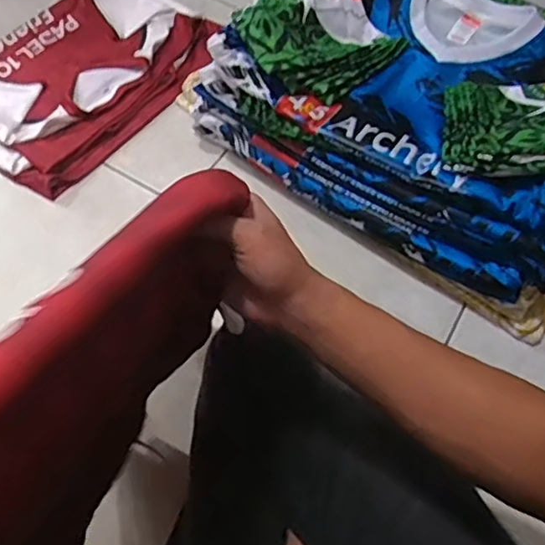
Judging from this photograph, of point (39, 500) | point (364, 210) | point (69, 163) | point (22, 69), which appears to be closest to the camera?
point (39, 500)

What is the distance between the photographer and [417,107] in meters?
0.77

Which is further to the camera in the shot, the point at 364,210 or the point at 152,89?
the point at 152,89

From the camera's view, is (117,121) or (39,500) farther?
(117,121)

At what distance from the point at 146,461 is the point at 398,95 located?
0.53 meters

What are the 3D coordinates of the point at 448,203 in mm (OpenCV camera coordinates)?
(201, -80, 703)

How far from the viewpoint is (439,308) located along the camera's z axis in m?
0.79

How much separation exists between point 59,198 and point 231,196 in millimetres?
484

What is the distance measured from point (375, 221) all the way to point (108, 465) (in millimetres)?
408

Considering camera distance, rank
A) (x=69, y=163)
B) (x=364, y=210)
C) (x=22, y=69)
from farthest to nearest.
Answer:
(x=22, y=69), (x=69, y=163), (x=364, y=210)

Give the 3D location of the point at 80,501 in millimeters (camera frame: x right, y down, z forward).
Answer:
(-180, 213, 613)

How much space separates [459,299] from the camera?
2.534ft

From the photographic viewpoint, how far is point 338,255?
2.742 ft

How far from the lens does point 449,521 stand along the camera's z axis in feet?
1.86

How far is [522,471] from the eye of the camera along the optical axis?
45.9 centimetres

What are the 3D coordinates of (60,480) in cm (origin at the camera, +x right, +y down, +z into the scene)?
(-19.1, 18.5, 58.4)

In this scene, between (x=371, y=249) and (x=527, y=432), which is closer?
(x=527, y=432)

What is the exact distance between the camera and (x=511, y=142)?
2.178 ft

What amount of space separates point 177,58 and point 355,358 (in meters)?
0.67

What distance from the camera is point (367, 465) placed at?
0.58 meters

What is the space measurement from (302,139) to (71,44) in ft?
1.55

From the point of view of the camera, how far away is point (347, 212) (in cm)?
79.2

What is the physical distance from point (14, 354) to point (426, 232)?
1.857ft
